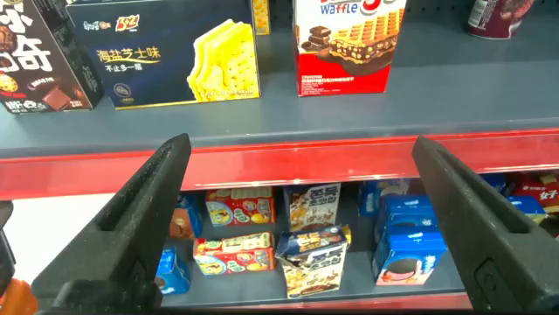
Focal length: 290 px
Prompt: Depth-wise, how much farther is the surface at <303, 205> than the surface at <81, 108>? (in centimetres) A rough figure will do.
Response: 23

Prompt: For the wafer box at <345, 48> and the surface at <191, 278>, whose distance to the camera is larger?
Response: surface at <191, 278>

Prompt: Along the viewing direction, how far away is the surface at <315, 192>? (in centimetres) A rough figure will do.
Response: 52

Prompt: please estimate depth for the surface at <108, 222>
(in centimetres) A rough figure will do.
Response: 8

